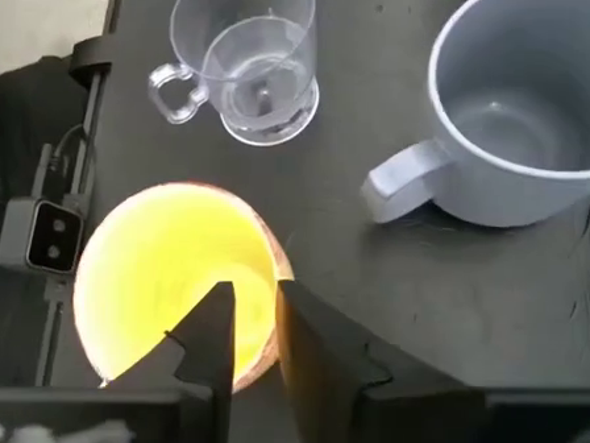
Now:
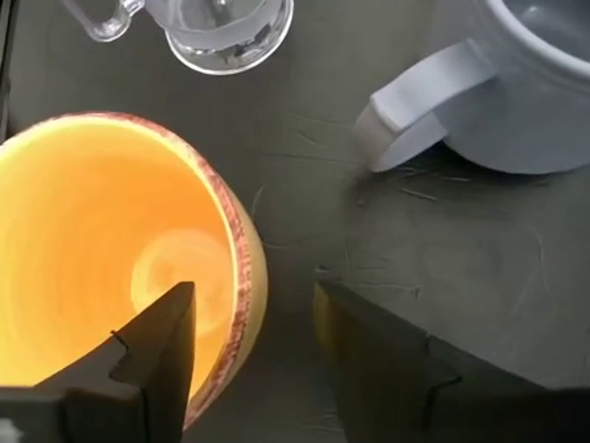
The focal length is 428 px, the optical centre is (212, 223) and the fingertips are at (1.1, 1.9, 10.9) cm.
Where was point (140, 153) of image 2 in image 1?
[216, 209]
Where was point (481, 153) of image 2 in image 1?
[461, 210]
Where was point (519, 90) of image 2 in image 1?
[467, 172]
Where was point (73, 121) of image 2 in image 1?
[166, 189]
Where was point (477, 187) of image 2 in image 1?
[462, 236]
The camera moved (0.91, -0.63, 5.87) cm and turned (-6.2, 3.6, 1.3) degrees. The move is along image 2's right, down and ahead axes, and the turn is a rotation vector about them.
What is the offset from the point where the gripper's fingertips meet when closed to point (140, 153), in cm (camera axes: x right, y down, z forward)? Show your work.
Match in image 1: (216, 209)
Lens distortion: small
Corrected for the turn = (216, 209) rotated by (6.2, -3.6, -1.3) degrees = (188, 162)
Shift in x = 188 - 140 = 48 px
Pixels from centre = 188 - 212 = -24 px
Depth = (focal length * move right - pixels from centre * move ahead) / shift = (428 * 0.91 - (-24) * 5.87) / 48 = (389.48 - (-140.88)) / 48 = 530.36 / 48 = 11.0 cm
Right of the camera = (x - centre x) * depth / focal length = (140 - 212) * 11.0 / 428 = -1.9 cm
Down from the camera = (y - centre y) * depth / focal length = (153 - 223) * 11.0 / 428 = -1.8 cm
Offset = (right, down, depth) - fingertips = (-1.9, -1.8, 11.0) - (1.1, 1.9, 10.9) = (-3.0, -3.7, 0.1) cm
Would the fingertips close on that exact spot? no
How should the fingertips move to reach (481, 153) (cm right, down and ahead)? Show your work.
Match in image 1: (461, 210)
Lens distortion: small
Corrected for the turn = (461, 210) rotated by (6.2, -3.6, -1.3) degrees = (428, 159)
Shift in x = 428 - 481 = -53 px
Pixels from centre = 428 - 212 = 216 px
Depth = (focal length * move right - pixels from centre * move ahead) / shift = (428 * 0.91 - 216 * 5.87) / (-53) = (389.48 - 1267.92) / (-53) = -878.44 / (-53) = 16.6 cm
Right of the camera = (x - centre x) * depth / focal length = (481 - 212) * 16.6 / 428 = 10.4 cm
Down from the camera = (y - centre y) * depth / focal length = (153 - 223) * 16.6 / 428 = -2.7 cm
Offset = (right, down, depth) - fingertips = (10.4, -2.7, 16.6) - (1.1, 1.9, 10.9) = (9.3, -4.6, 5.7) cm
Would the fingertips close on that exact spot? no
